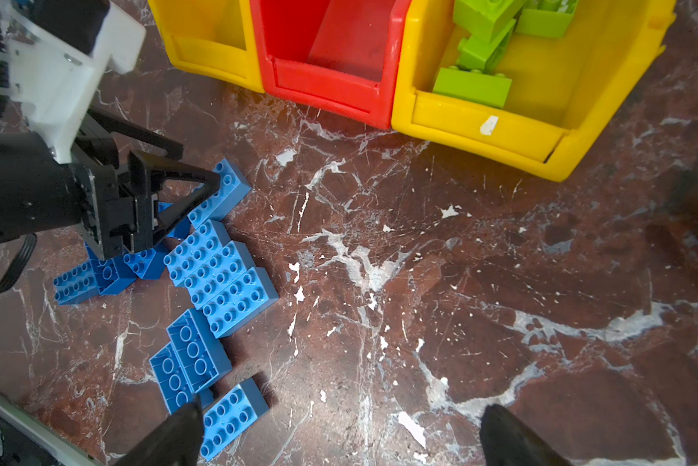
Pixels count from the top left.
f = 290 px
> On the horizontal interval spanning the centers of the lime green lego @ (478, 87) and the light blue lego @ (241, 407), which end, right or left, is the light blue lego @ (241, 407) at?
left
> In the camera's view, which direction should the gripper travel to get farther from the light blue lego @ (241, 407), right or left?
right
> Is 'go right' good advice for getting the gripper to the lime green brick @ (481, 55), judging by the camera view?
yes
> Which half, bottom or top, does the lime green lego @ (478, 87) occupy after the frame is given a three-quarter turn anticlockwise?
bottom
